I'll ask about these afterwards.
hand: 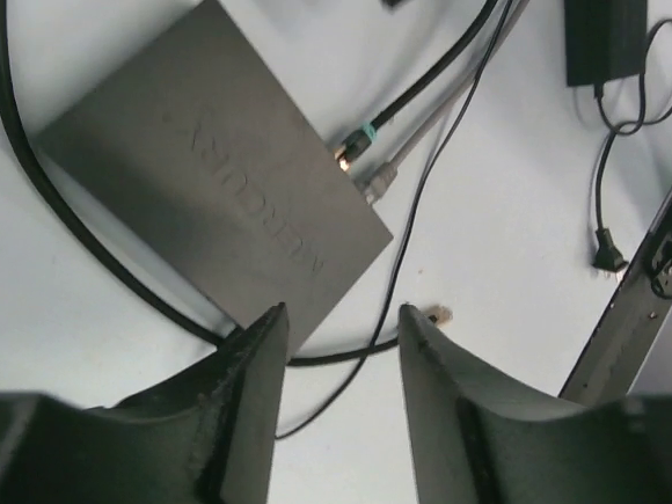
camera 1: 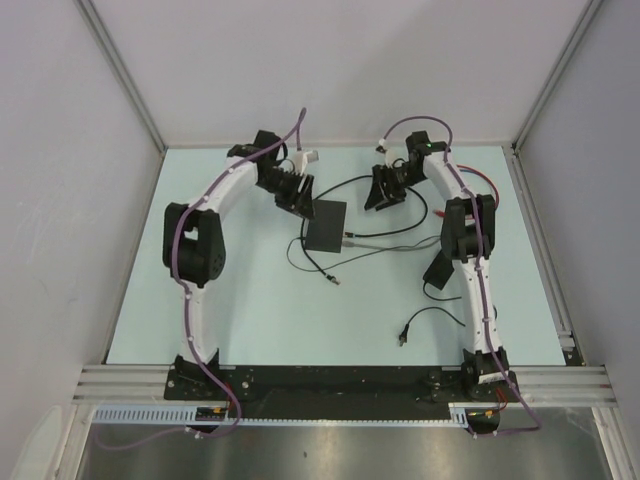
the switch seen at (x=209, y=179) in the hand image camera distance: 214 mm
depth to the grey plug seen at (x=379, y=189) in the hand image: 272 mm
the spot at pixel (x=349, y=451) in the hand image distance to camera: 315 mm
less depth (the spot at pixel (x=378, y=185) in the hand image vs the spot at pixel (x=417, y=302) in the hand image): the spot at pixel (x=378, y=185) in the hand image
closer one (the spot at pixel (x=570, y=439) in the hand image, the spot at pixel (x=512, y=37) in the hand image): the spot at pixel (x=570, y=439) in the hand image
